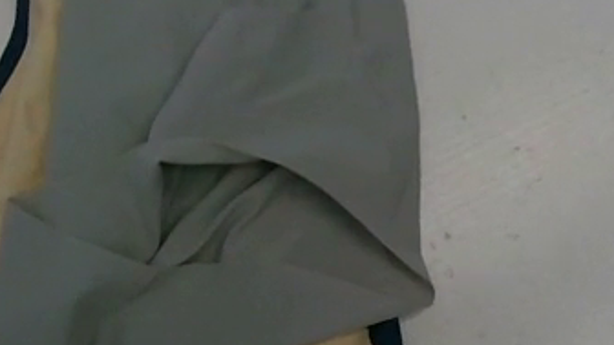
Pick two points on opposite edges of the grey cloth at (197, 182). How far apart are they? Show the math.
Physical span: about 14.9 cm
Edges: (50, 149), (419, 234)
Span in pixels = sqrt((419 - 50)^2 + (234 - 149)^2) = 379 px
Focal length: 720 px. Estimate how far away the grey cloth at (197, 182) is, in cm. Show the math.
Depth = focal length * physical span / span in pixels = 720 * 14.9 / 379 = 28.3 cm
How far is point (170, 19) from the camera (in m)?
0.29
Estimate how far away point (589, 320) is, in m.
0.32
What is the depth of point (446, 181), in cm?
31.8
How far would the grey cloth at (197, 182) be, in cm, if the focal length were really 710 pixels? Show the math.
Depth = focal length * physical span / span in pixels = 710 * 14.9 / 379 = 27.9 cm
